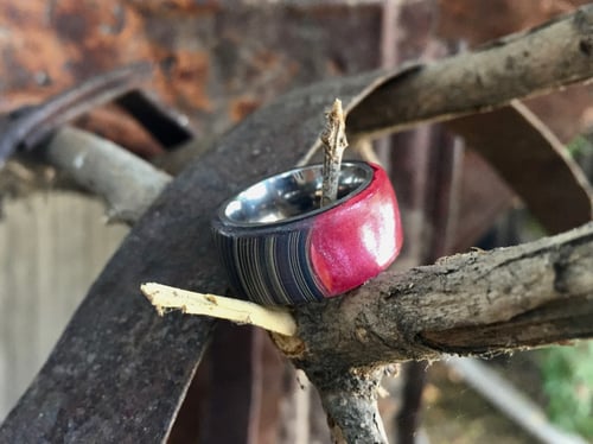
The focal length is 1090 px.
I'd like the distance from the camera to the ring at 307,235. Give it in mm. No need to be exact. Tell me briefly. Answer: The camera sees the ring at 307,235 at a depth of 130 millimeters.
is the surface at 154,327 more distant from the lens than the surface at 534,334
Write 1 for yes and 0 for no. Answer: 1
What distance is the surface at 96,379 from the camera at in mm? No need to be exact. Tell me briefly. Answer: Along the camera's viewing axis, the surface at 96,379 is 143 millimeters out.
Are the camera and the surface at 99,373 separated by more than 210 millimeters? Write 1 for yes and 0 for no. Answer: 0
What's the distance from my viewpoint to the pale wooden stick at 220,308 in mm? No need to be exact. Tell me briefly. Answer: In this image, the depth of the pale wooden stick at 220,308 is roughly 129 millimeters.
